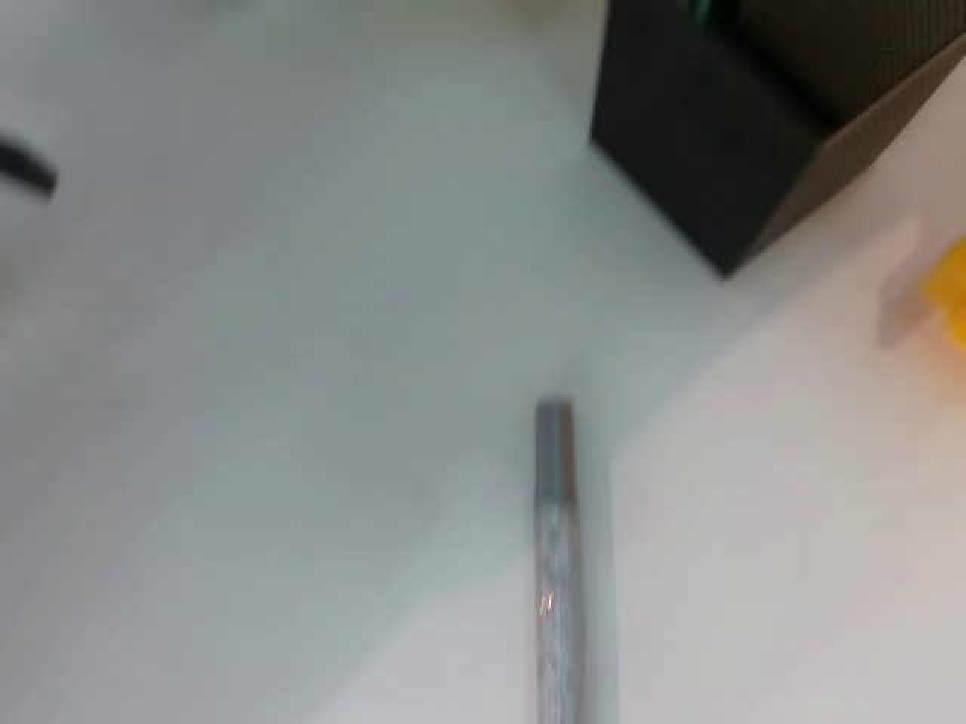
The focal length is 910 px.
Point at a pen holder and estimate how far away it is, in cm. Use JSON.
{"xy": [756, 122], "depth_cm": 22.3}
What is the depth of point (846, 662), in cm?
28.4
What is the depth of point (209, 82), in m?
0.338
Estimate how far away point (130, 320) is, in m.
0.316
